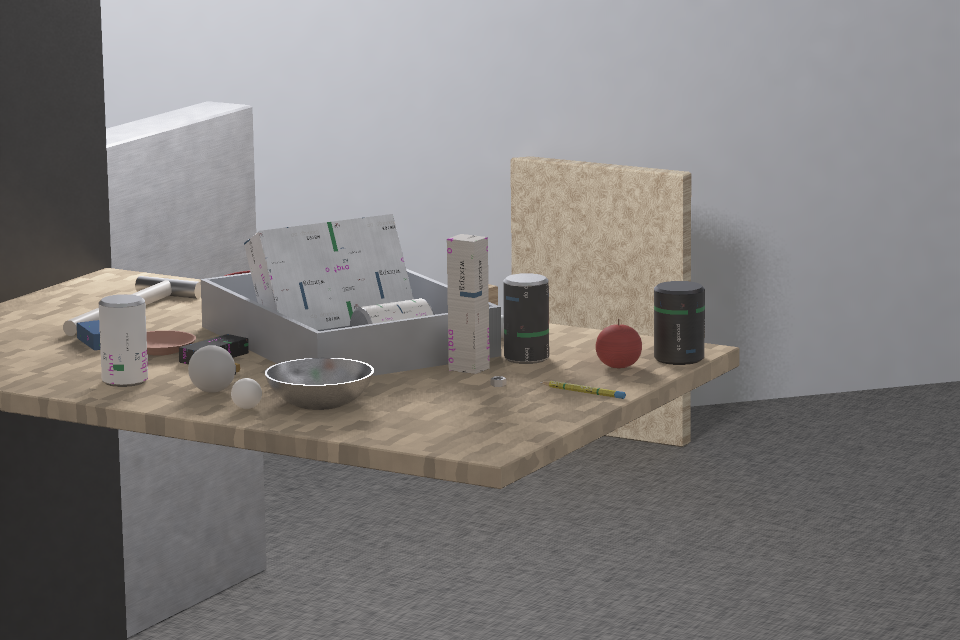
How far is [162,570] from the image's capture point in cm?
618.5

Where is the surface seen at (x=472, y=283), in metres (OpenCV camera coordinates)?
(-0.011, -0.052, 4.579)

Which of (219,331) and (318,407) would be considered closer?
(318,407)

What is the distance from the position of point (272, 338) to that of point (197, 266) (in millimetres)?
1513

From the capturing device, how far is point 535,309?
464.2 cm

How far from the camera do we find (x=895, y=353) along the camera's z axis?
7.81m

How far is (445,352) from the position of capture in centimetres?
466.1

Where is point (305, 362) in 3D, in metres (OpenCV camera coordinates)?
(-0.246, 0.060, 4.522)

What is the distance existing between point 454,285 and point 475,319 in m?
0.06

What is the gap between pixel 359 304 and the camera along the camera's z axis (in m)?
4.79

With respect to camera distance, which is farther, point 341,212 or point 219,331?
point 341,212

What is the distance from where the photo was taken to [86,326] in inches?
189.55

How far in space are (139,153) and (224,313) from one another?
1208 mm

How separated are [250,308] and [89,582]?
2.745 feet

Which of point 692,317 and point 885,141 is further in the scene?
point 885,141

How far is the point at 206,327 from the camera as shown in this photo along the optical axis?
4.89m

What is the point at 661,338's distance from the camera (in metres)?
4.64
